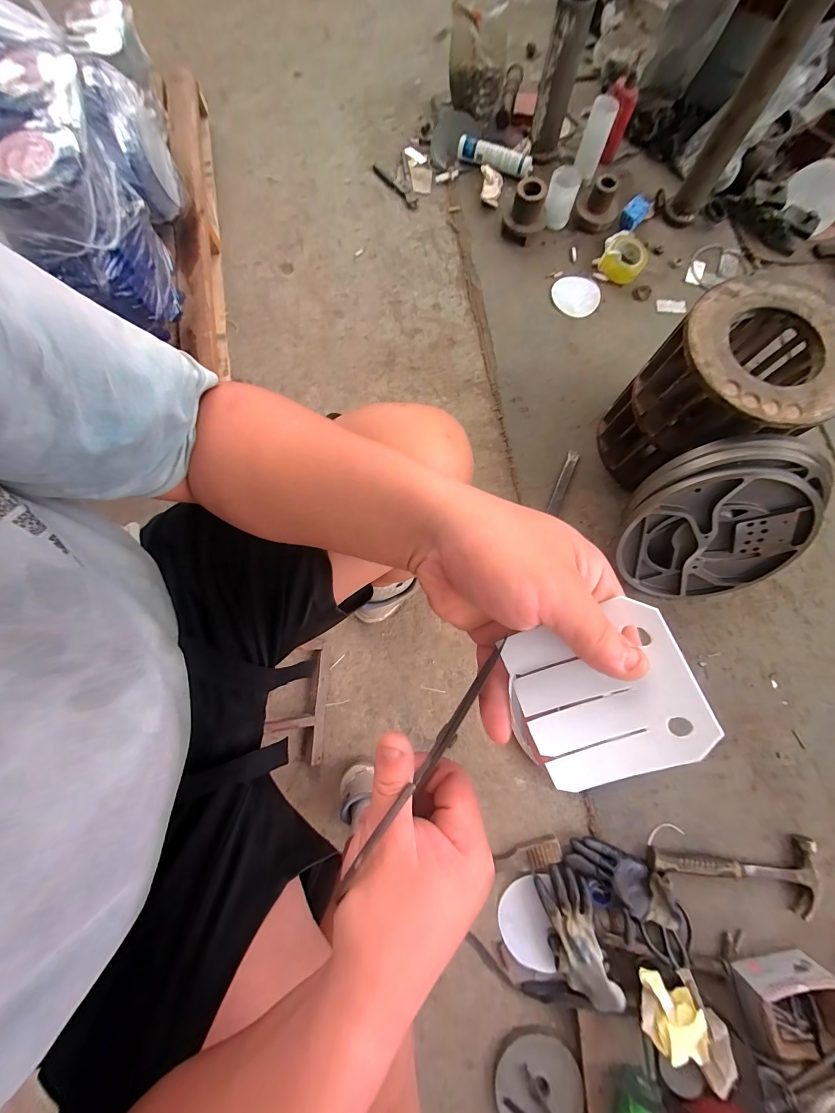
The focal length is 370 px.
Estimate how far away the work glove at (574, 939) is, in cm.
68.9
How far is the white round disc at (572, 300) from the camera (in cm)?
100.2
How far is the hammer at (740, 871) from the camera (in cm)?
72.6
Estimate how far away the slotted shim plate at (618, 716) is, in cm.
20.0
